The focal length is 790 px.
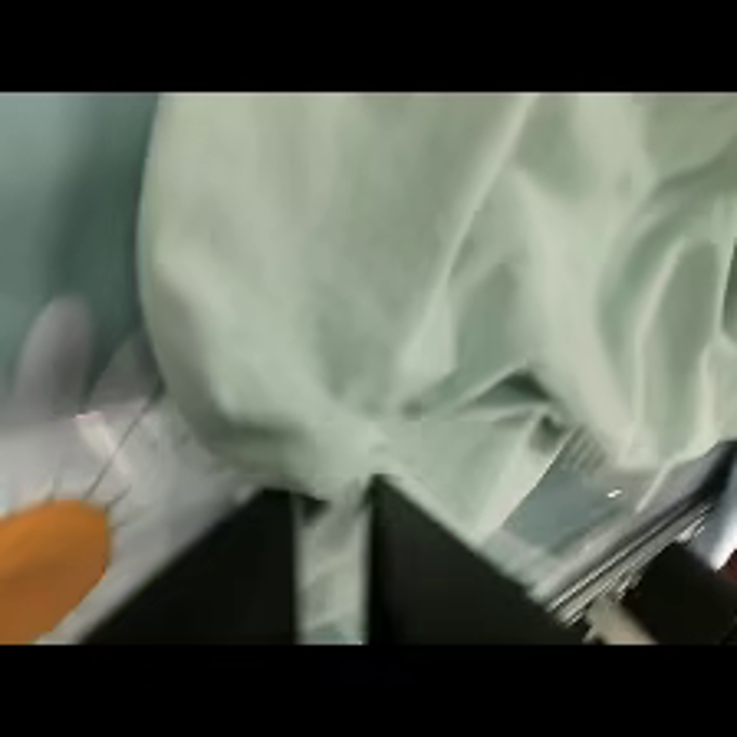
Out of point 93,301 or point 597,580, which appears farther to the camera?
point 597,580

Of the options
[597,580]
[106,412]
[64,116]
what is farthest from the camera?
[597,580]

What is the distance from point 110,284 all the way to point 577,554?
427 millimetres

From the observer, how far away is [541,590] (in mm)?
482

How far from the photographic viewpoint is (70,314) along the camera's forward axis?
0.139m

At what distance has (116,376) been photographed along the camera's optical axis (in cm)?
15.5

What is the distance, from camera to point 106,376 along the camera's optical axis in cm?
15.3

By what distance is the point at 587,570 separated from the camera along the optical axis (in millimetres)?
541

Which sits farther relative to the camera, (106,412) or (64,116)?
(106,412)

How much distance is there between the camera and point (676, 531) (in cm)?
64.8

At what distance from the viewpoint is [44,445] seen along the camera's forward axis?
149 mm

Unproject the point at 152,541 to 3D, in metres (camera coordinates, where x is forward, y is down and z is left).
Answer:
(0.188, 0.038, 0.045)

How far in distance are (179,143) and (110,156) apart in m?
0.014

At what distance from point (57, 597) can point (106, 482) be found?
0.030 meters

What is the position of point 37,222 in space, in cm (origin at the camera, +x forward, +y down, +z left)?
(12.6, -2.5, 4.9)

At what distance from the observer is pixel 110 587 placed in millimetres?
186

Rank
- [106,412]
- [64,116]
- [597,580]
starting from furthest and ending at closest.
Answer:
[597,580], [106,412], [64,116]

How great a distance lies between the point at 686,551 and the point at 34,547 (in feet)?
1.924

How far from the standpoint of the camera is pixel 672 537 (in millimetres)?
643

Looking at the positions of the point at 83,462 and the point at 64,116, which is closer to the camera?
the point at 64,116

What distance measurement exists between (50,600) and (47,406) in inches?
2.11

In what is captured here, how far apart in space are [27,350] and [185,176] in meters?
0.041

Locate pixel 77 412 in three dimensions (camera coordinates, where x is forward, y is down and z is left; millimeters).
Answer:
(152, 6, 51)
